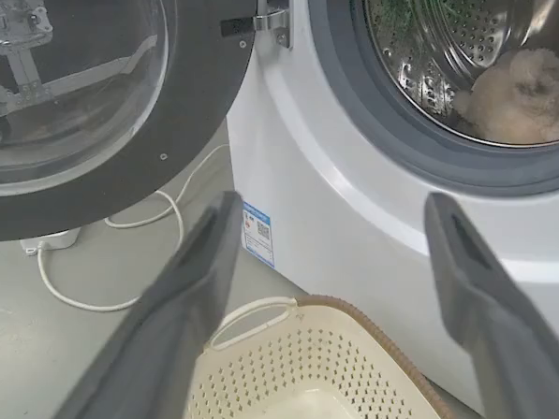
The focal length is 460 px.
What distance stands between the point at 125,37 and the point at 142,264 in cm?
53.6

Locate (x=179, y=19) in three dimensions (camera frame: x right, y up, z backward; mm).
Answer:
(-95, 182, -438)

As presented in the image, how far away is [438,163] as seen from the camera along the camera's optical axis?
1.473 ft

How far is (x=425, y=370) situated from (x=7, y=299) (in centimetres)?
67.2

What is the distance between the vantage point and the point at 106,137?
41.2 centimetres

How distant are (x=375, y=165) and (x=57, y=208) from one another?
0.34m

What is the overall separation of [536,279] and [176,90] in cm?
39.7

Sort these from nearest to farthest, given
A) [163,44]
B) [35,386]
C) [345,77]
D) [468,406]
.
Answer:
1. [163,44]
2. [345,77]
3. [468,406]
4. [35,386]

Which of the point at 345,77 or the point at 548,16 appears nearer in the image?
the point at 345,77

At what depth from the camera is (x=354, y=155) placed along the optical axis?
52.6 centimetres

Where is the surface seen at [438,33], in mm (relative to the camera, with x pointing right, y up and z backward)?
(260, 289, -716)

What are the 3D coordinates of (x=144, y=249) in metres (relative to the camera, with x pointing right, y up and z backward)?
(-0.246, -0.072, -0.876)

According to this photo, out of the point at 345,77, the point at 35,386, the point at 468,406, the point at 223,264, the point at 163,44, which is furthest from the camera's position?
the point at 35,386

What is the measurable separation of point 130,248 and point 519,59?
2.333 feet

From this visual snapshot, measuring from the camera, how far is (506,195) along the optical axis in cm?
41.0

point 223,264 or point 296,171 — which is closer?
point 223,264

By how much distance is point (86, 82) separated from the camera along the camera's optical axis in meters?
0.39

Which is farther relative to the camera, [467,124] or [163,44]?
[467,124]

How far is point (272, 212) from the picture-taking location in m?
0.68

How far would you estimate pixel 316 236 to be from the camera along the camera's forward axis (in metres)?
0.63

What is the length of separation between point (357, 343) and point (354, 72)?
12.44 inches

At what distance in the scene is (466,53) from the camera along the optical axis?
2.373 feet

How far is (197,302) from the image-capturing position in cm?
8.6
